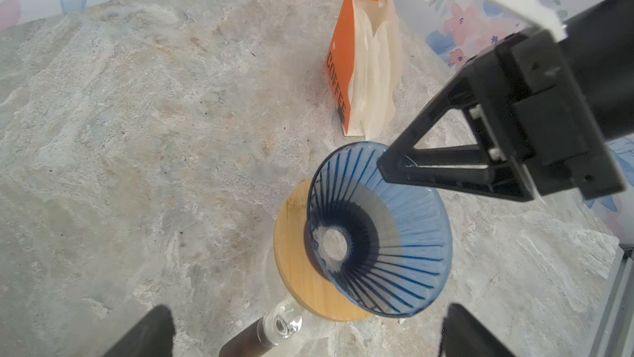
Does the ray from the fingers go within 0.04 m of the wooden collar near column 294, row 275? no
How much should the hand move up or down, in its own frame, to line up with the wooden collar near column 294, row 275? The gripper should go 8.6 cm down.
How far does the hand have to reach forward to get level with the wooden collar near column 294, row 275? The wooden collar near column 294, row 275 is 9.2 cm ahead.
